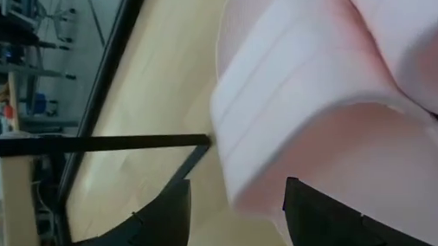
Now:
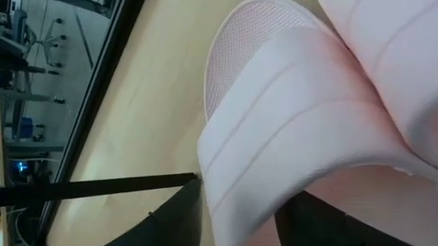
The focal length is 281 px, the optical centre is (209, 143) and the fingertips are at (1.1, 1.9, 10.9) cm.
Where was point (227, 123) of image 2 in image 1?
[236, 77]
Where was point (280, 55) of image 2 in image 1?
[286, 11]
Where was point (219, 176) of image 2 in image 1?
[233, 124]
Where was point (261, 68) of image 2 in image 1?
[269, 24]
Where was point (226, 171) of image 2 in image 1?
[239, 119]
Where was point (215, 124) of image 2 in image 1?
[228, 80]
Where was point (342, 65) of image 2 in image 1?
[344, 19]
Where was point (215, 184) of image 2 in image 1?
[229, 132]
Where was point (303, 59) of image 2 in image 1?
[309, 14]
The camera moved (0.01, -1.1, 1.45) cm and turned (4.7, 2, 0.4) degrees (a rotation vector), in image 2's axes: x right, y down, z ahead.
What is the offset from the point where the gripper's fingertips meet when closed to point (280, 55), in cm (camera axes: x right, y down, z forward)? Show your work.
Match in image 1: (286, 11)
Lens distortion: small
Corrected for the turn = (286, 11) rotated by (-4.7, -2, -0.4) degrees = (272, 39)
Shift in y = 39 − 55 = -16 px
Pixels from centre = 39 − 143 = -104 px
Depth = (focal length × move down − pixels from centre × move ahead) / shift = (281 × (-1.1) − (-104) × 1.45) / (-16) = (-309.1 − (-150.8)) / (-16) = -158.3 / (-16) = 9.9 cm
Right of the camera = (x − centre x) × depth / focal length = (280 − 209) × 9.9 / 281 = 2.5 cm
Down from the camera = (y − centre y) × depth / focal length = (55 − 143) × 9.9 / 281 = -3.1 cm
From the fingertips = (right, down, depth) − fingertips = (2.5, -3.1, 9.9) − (1.1, 1.9, 10.9) = (1.4, -5.0, -1.0) cm
If I closed now, would that point be between the fingertips? no
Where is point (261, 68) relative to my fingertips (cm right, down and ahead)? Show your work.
Match in image 1: (269, 24)
Lens distortion: small
Corrected for the turn = (269, 24) rotated by (-4.7, -2, -0.4) degrees = (256, 51)
Shift in y = 51 − 68 = -17 px
Pixels from centre = 51 − 143 = -92 px
Depth = (focal length × move down − pixels from centre × move ahead) / shift = (281 × (-1.1) − (-92) × 1.45) / (-17) = (-309.1 − (-133.4)) / (-17) = -175.7 / (-17) = 10.3 cm
Right of the camera = (x − centre x) × depth / focal length = (261 − 209) × 10.3 / 281 = 1.9 cm
Down from the camera = (y − centre y) × depth / focal length = (68 − 143) × 10.3 / 281 = -2.7 cm
From the fingertips = (right, down, depth) − fingertips = (1.9, -2.7, 10.3) − (1.1, 1.9, 10.9) = (0.8, -4.6, -0.6) cm
If I closed now, would that point be between the fingertips? no
